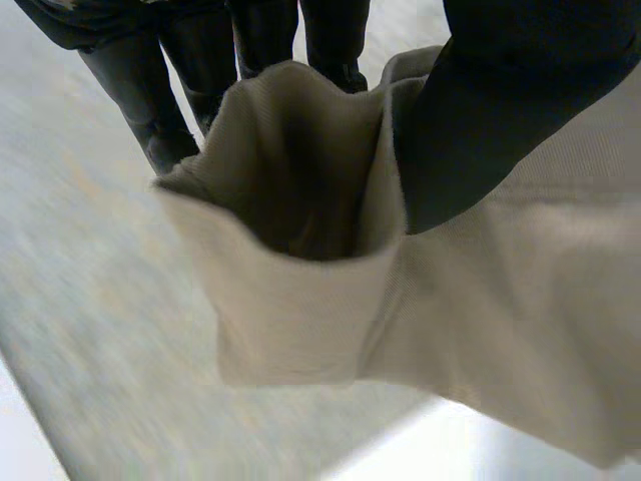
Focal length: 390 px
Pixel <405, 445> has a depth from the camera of 561 millimeters.
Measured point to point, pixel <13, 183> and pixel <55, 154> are 78 millimeters apart.
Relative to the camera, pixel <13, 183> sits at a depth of 615 millimeters.
